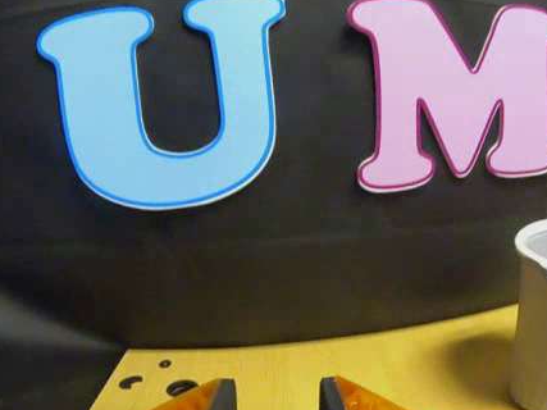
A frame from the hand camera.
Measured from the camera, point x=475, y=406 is 18.4 in away.
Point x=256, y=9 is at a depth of 18.4 in.
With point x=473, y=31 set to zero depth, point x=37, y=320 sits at 4.2 in.
